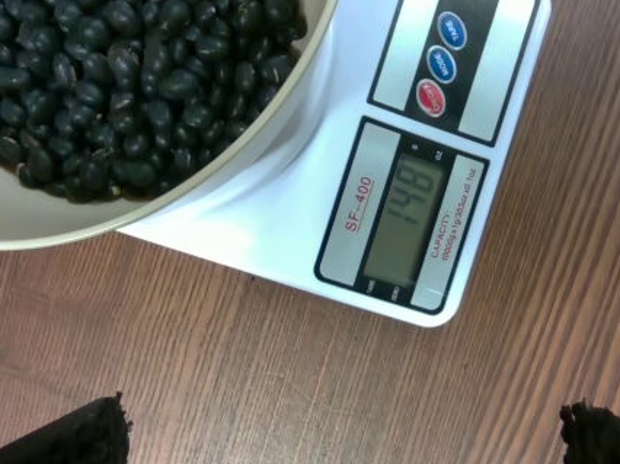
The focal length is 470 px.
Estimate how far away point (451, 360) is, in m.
0.209
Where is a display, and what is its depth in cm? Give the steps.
Pixel: (400, 239)
Edges: (387, 281), (423, 161)
Size in pixels = sqrt((423 - 387)^2 + (281 - 161)^2) = 125 px
True size: about 5.0 cm
Distance = focal length * true size / size in pixels = 470 * 5.0 / 125 = 18.8 cm
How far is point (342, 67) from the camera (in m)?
0.186
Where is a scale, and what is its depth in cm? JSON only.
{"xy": [348, 220], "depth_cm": 18.8}
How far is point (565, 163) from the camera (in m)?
0.208
